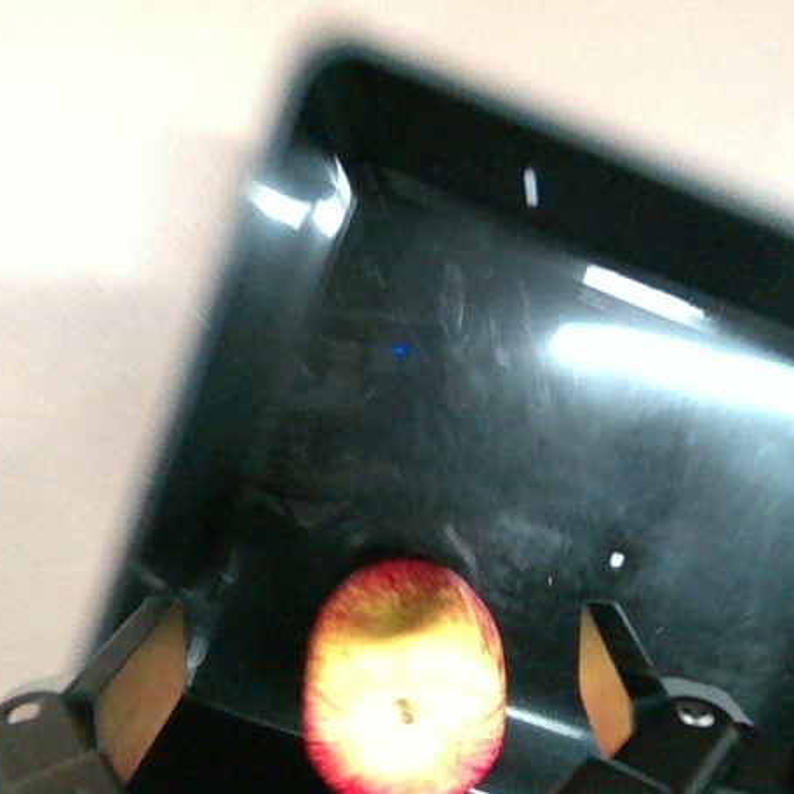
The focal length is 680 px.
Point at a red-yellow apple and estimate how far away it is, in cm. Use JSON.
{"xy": [404, 683], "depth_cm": 20.5}
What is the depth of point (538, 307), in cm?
26.3
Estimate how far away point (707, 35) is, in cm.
25.7
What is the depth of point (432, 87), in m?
0.162
